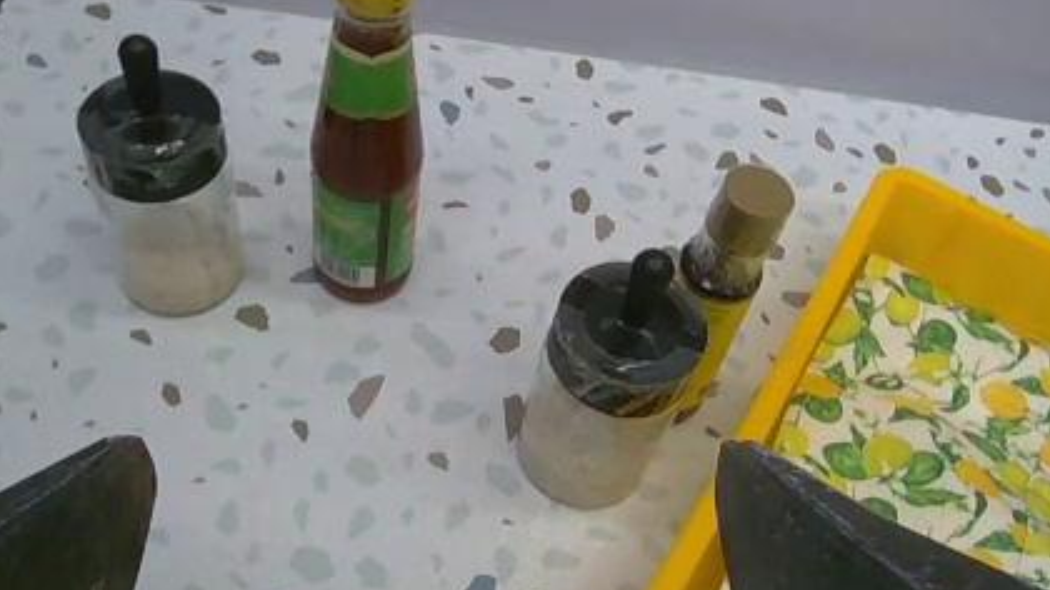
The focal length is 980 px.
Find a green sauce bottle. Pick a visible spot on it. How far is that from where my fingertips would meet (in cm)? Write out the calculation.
Where the fingertips would meet: at (432, 466), depth: about 14.8 cm
Green sauce bottle: at (366, 136), depth: about 42.4 cm
Forward = object depth - fingertip depth = 42.4 - 14.8 = 27.6 cm
Right of the fingertips: about -4.4 cm
Down from the fingertips: about -9.8 cm
Distance = sqrt(forward^2 + right^2 + down^2) = sqrt(27.6^2 + (-4.4)^2 + (-9.8)^2) = 29.6 cm
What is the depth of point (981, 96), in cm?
70.5
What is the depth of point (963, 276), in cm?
54.5
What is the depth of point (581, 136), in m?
0.61
